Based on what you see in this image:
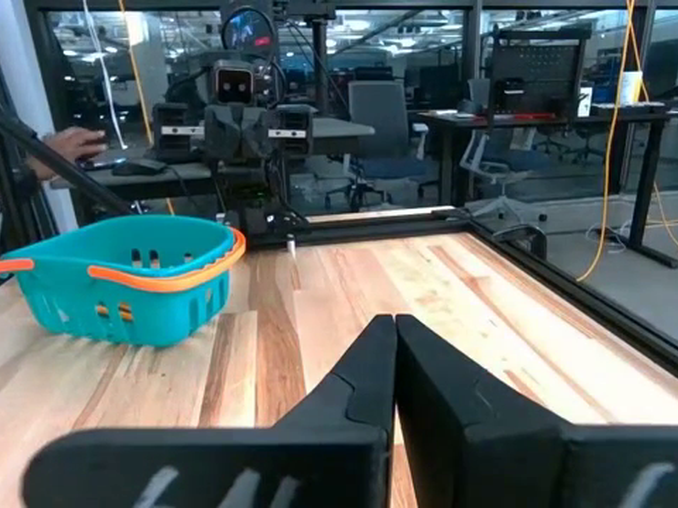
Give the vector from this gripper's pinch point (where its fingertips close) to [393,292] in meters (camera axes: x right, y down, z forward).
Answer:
(0.058, 0.032, 0.487)

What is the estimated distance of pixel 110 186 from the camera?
1.080m

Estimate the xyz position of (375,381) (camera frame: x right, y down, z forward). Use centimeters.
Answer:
(0.6, 2.0, 7.0)

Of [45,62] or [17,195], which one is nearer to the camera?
[17,195]

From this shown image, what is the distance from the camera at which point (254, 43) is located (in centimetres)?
91.2

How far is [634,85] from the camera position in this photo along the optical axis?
2865mm

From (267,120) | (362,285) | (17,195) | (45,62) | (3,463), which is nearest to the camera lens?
(3,463)

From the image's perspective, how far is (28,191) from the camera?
71.4cm

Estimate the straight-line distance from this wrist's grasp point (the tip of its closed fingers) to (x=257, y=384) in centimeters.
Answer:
33.5

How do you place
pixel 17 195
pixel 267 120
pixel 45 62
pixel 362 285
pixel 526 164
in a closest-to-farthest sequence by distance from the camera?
pixel 267 120
pixel 362 285
pixel 17 195
pixel 45 62
pixel 526 164

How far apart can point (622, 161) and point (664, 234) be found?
78.7 centimetres

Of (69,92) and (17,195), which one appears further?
(69,92)

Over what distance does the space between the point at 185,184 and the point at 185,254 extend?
1.765 feet

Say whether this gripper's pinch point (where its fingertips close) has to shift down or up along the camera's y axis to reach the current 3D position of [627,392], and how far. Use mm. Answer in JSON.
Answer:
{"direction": "down", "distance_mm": 102}

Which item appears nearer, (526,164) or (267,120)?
(267,120)

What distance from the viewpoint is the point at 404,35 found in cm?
351.4

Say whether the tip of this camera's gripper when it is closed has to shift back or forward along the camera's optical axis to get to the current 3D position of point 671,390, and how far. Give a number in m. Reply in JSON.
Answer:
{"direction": "forward", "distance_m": 0.277}

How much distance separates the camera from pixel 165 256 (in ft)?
2.082

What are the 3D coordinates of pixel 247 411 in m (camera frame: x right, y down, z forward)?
(-0.075, 0.131, 0.381)

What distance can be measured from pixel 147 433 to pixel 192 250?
1.973ft

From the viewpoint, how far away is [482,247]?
29.25 inches

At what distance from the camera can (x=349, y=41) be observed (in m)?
3.482

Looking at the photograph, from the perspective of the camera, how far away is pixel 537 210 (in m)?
3.673

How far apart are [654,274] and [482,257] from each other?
2.713 metres

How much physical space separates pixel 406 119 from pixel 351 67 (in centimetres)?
63.2

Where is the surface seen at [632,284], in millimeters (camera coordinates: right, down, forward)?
(1744, 181, 2652)

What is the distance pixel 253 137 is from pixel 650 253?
3.349 m
